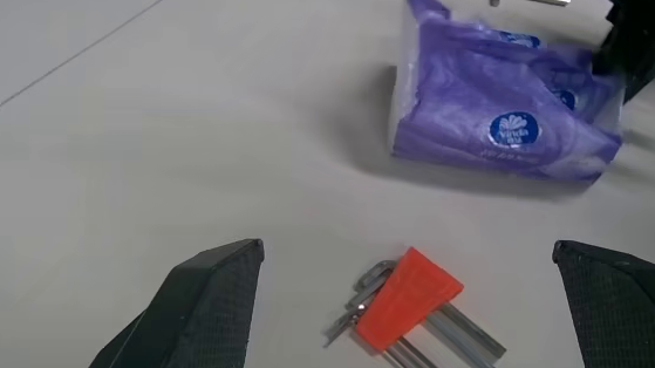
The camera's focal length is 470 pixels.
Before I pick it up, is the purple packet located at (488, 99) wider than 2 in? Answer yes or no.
yes
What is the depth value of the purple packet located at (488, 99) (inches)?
9.8
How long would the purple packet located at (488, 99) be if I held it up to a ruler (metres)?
0.125
